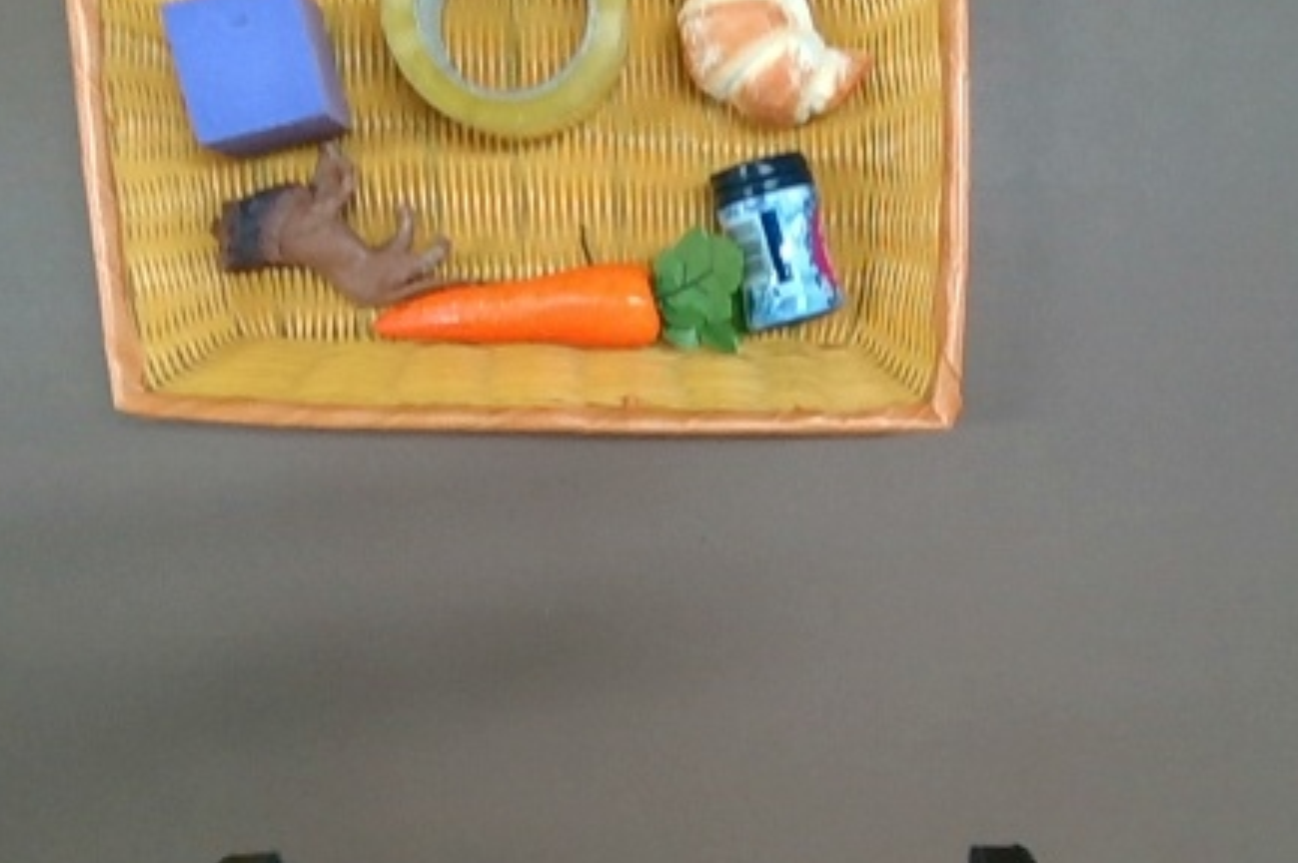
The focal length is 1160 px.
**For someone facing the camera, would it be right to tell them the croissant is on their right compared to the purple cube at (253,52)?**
no

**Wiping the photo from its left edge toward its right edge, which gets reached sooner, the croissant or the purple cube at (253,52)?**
the purple cube

